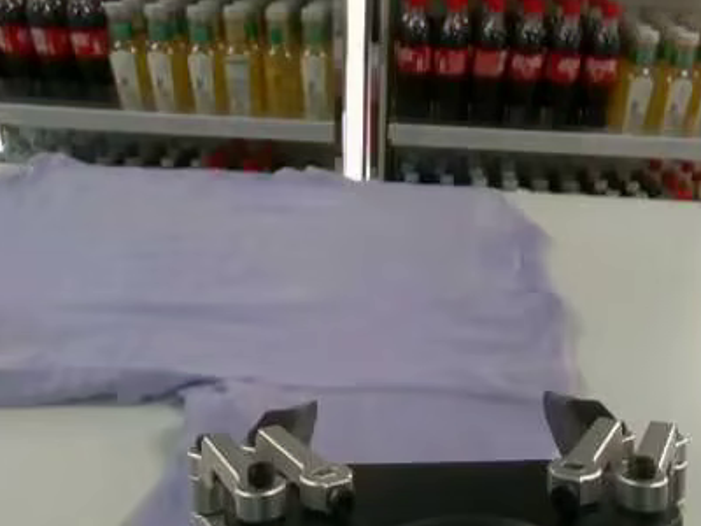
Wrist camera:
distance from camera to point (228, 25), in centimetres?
approx. 111.2 centimetres
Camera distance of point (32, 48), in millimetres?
approx. 1180 millimetres
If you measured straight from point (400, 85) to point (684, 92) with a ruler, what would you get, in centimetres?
approx. 54.4 centimetres
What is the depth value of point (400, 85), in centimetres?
approx. 109.0 centimetres
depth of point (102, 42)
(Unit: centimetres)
approx. 115.8 centimetres
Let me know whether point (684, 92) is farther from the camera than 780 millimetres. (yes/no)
yes
